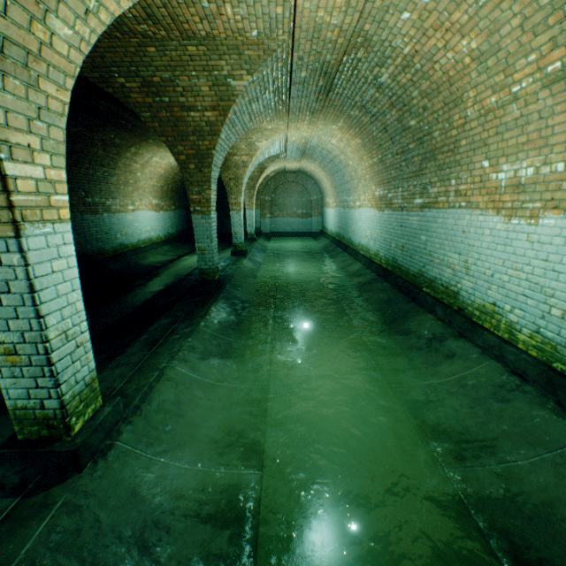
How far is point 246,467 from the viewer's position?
2.61 meters

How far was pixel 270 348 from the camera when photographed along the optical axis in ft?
15.8

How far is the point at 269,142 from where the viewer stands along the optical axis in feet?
32.9

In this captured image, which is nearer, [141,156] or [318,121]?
[318,121]

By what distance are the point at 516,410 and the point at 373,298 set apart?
410 cm

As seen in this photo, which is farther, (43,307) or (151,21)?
(151,21)

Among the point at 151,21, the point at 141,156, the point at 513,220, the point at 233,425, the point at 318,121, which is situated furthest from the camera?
the point at 141,156

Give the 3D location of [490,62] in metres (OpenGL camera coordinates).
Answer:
(2.37, 2.52, -3.23)

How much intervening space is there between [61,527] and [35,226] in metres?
1.98

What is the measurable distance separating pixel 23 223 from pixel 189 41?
4.01 m

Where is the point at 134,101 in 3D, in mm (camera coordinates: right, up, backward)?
(-2752, 3377, -5258)

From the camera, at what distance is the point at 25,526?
1826 millimetres

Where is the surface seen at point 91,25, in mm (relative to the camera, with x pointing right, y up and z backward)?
(-1385, 1865, -2047)

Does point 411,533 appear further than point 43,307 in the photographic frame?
Yes

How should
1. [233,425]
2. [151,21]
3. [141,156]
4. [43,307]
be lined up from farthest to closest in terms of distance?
[141,156] > [151,21] > [233,425] > [43,307]

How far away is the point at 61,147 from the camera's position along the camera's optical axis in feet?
6.83

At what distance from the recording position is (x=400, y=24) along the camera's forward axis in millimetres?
3639

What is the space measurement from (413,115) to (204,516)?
251 inches

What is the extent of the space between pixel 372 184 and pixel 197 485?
8.70m

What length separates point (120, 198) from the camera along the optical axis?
456 inches

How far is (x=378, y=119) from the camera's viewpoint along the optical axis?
20.6ft

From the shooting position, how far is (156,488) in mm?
2299

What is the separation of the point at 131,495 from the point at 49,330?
1403mm
